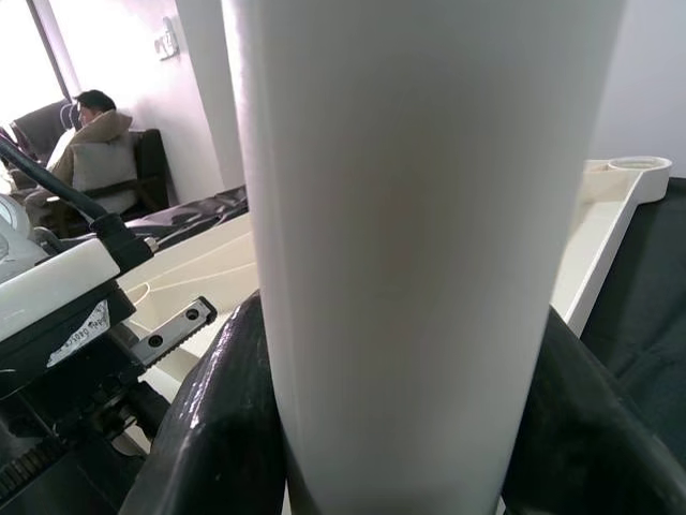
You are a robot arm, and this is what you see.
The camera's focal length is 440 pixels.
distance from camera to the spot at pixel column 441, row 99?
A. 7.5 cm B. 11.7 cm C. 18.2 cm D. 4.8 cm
D
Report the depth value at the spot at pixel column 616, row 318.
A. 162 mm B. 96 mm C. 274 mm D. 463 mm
C
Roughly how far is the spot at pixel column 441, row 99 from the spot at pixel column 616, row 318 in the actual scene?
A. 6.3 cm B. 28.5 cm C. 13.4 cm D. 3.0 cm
B
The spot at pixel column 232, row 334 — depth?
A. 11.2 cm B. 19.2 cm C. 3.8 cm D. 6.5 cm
D
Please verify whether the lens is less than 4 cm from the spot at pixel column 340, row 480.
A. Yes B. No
B
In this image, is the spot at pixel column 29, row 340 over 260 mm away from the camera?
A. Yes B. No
B
